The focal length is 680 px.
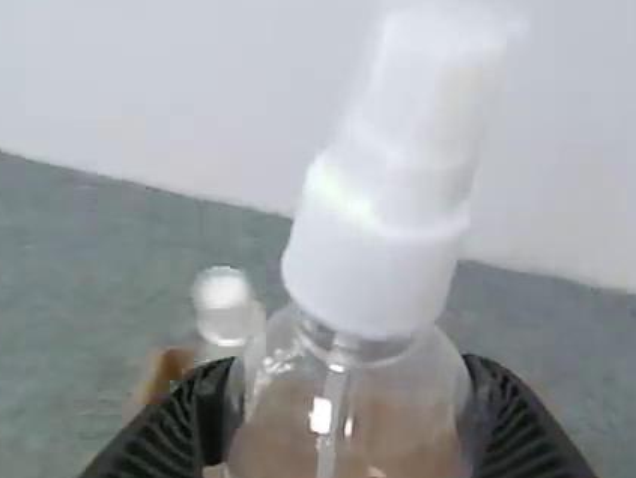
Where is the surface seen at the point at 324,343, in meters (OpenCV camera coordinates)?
(0.001, 0.015, 0.098)

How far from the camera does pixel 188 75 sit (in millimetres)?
429

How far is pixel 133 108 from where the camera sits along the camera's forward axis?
1.493 feet

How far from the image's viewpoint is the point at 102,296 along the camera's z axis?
16.16 inches

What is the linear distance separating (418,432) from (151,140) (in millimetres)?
402

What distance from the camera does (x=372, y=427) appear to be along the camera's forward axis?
9.7 cm

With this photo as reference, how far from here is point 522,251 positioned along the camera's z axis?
0.451 metres

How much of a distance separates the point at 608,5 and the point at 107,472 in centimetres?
33.9

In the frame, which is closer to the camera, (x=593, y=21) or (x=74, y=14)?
(x=593, y=21)

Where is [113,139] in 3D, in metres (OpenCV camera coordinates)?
(-0.138, -0.068, 0.475)

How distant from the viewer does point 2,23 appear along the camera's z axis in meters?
0.440

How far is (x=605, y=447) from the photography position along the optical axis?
359mm

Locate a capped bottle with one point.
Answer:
(363, 311)

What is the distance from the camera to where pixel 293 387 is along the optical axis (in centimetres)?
10.1

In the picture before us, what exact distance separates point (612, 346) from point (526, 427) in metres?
0.348

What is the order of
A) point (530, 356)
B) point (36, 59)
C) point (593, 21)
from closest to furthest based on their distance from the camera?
point (593, 21)
point (530, 356)
point (36, 59)

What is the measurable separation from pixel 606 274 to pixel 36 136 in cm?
40.4

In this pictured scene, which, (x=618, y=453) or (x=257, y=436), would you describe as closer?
(x=257, y=436)
